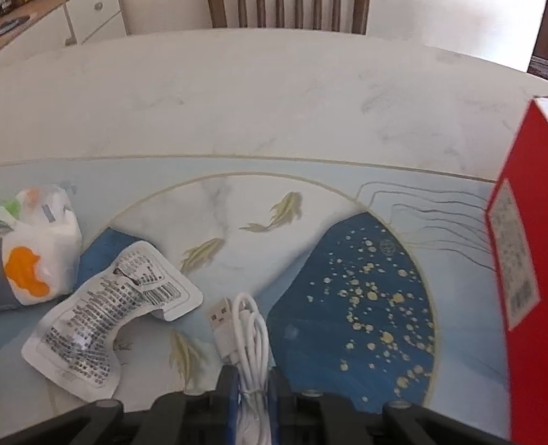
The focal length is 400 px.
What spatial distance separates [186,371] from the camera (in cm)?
21.1

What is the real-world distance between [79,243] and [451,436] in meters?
0.26

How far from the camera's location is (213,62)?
1.523 ft

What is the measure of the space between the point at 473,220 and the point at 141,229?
0.829 feet

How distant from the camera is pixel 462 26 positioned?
1030 mm

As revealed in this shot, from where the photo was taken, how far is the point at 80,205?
12.00 inches

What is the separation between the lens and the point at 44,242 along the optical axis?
22.9 centimetres

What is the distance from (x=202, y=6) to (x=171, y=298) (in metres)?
1.12

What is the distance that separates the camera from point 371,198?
11.82 inches

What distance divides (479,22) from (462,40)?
3.30 inches

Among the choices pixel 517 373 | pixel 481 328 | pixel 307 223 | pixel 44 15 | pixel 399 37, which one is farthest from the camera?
pixel 399 37

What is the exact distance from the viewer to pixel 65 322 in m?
0.22

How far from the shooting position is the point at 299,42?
499 millimetres

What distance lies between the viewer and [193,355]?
8.57 inches

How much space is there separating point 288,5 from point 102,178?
3.173 feet

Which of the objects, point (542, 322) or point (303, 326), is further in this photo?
point (303, 326)

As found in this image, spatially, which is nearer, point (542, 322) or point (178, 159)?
point (542, 322)

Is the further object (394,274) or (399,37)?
(399,37)

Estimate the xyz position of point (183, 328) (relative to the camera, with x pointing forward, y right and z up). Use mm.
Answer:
(229, -54, -63)

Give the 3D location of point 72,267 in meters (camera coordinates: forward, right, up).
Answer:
(0.246, -0.136, -0.027)

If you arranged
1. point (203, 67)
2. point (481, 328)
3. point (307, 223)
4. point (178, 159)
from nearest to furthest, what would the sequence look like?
point (481, 328) → point (307, 223) → point (178, 159) → point (203, 67)

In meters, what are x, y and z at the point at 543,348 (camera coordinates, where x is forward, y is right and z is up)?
(0.170, 0.144, -0.060)

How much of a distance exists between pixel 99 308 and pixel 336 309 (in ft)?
0.47
